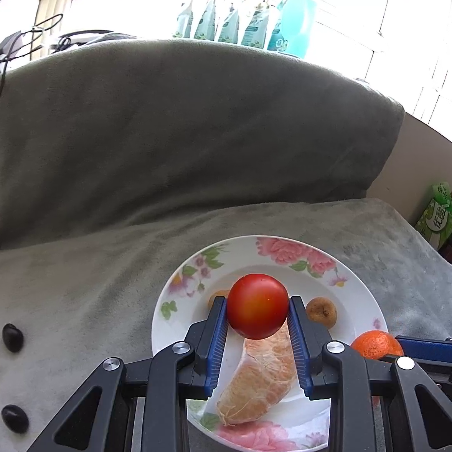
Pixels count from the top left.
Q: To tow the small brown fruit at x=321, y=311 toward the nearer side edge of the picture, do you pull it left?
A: no
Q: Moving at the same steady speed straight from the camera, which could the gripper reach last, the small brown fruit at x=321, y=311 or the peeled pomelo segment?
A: the small brown fruit
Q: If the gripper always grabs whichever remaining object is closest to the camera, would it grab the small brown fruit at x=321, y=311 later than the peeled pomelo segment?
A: yes
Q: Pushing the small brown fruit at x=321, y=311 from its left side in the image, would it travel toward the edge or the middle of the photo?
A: the edge
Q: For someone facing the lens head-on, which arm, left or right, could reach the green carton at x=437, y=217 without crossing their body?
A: left
